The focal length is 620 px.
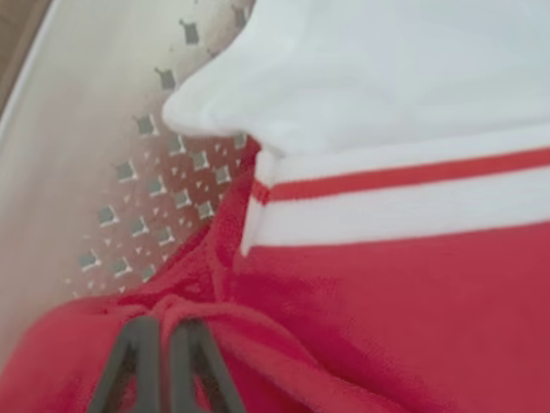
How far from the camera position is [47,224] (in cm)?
14.6

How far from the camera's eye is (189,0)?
15.0 centimetres

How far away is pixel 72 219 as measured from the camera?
0.502 ft

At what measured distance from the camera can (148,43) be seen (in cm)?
14.9

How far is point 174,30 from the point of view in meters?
0.151

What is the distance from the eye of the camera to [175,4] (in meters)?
0.149

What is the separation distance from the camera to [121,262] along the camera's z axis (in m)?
0.167

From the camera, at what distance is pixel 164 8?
147mm

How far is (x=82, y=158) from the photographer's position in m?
0.149
